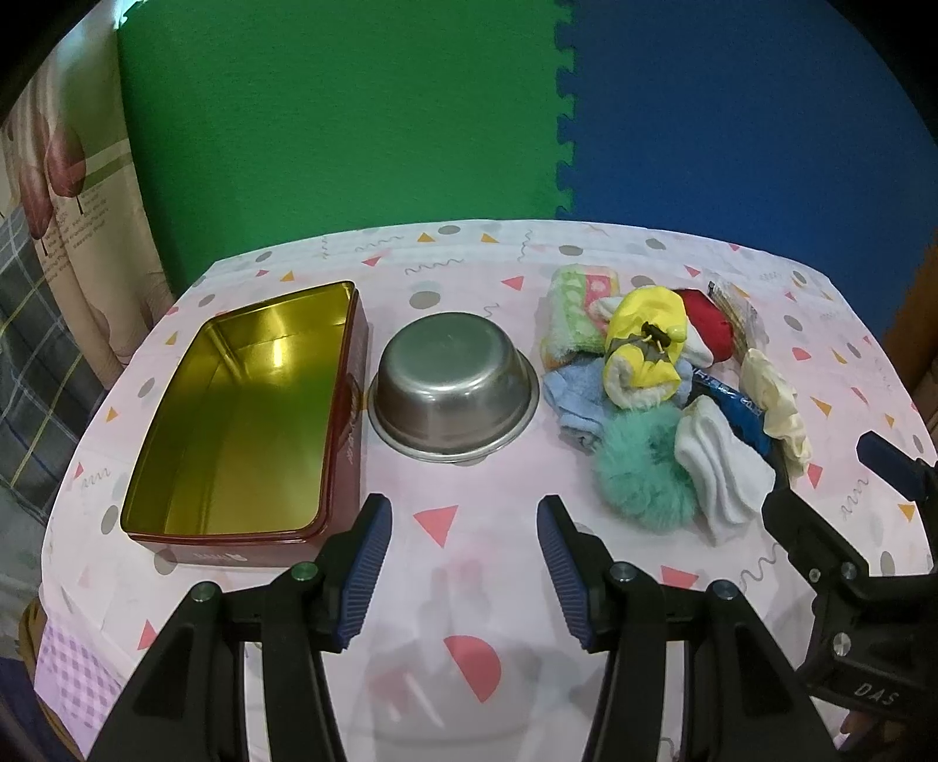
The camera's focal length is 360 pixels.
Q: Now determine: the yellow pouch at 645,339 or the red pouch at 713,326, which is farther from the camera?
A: The red pouch is the more distant one.
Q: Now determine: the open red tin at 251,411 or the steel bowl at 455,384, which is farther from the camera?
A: The open red tin is the more distant one.
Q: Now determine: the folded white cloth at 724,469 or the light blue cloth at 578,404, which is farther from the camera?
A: The light blue cloth is the more distant one.
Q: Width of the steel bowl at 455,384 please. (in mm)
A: 113 millimetres
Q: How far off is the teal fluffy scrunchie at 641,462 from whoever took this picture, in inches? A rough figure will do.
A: It's roughly 7 inches from the lens.
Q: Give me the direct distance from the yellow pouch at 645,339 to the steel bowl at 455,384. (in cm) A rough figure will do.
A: It's about 12 centimetres.
